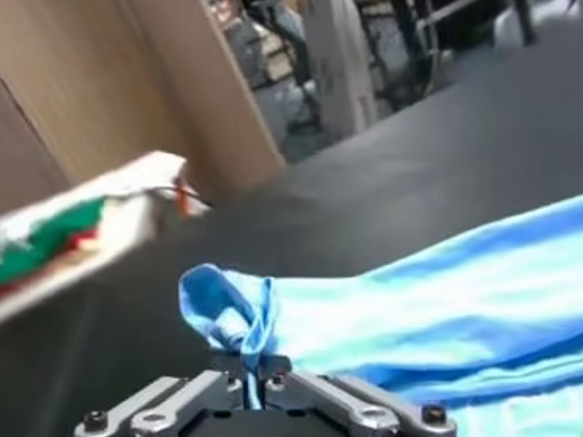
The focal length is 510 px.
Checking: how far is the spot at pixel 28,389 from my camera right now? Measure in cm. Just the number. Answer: 42
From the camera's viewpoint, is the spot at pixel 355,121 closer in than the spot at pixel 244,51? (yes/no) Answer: yes
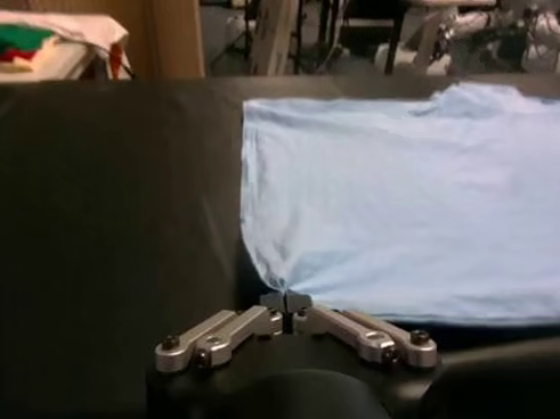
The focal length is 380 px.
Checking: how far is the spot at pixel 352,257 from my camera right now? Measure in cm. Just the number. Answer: 32
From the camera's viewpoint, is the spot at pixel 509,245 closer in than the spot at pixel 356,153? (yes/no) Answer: yes
